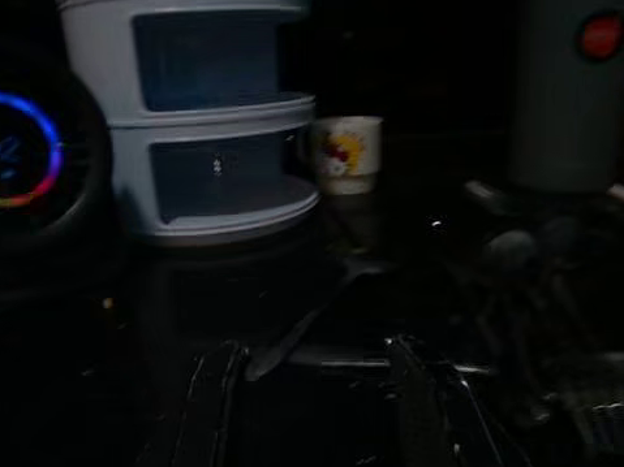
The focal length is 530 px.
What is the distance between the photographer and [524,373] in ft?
0.829

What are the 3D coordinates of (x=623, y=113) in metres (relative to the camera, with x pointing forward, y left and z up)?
(0.568, -0.325, 0.125)

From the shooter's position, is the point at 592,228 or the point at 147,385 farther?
the point at 592,228

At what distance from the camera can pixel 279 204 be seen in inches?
20.73

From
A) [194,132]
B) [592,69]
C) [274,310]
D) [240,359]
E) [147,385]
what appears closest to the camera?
[240,359]

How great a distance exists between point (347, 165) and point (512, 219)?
7.33 inches

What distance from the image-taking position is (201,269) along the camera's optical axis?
41.2 cm

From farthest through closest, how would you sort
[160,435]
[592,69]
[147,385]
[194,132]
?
1. [592,69]
2. [194,132]
3. [147,385]
4. [160,435]

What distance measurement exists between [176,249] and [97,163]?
4.81 inches

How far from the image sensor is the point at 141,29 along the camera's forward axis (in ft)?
1.393

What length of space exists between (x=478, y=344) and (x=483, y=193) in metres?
0.282

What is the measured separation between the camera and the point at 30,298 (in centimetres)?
36.0

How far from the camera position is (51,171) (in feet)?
1.150

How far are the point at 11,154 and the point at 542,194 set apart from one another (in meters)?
0.521

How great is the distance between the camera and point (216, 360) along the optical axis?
0.096 m

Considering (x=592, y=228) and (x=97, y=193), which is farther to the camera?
(x=592, y=228)

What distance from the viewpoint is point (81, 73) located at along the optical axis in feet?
1.469

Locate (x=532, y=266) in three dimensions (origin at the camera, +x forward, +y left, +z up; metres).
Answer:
(0.377, -0.155, -0.023)

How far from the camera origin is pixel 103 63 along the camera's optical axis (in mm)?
428

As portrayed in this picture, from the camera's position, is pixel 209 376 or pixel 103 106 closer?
pixel 209 376

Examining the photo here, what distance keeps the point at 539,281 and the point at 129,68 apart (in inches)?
13.73

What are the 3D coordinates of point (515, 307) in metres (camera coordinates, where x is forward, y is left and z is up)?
(0.318, -0.121, -0.045)
